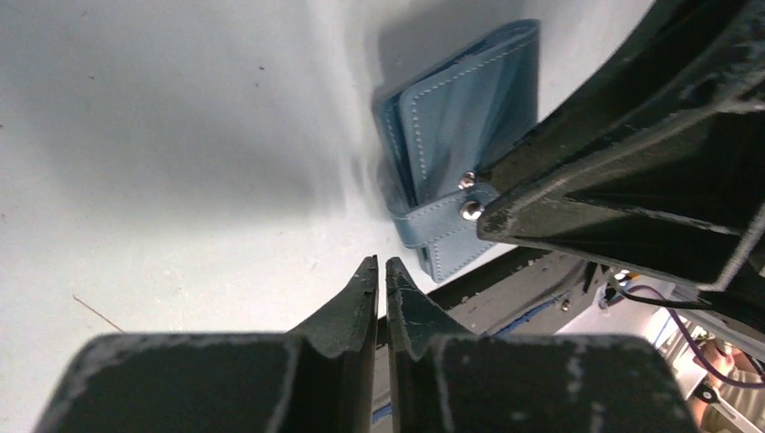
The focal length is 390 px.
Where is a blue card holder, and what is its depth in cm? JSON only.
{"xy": [471, 101], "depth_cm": 15.7}
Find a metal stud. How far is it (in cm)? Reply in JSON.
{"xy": [465, 211], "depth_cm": 16.7}
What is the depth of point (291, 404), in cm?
3.4
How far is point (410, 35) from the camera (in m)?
0.138
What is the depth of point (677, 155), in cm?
11.8
